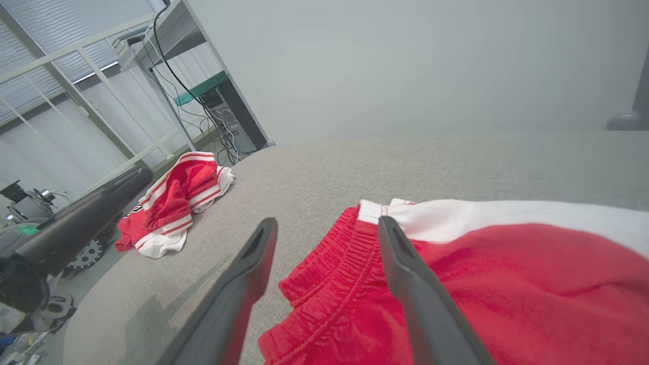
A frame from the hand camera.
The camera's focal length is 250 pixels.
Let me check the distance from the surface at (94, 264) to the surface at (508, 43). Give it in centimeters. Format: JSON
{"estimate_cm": 218.6}
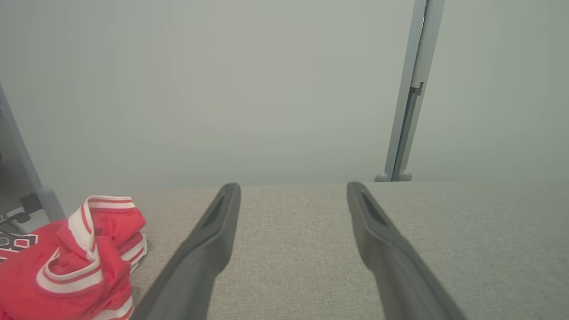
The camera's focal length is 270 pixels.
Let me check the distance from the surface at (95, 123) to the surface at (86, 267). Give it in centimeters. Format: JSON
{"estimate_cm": 57.3}
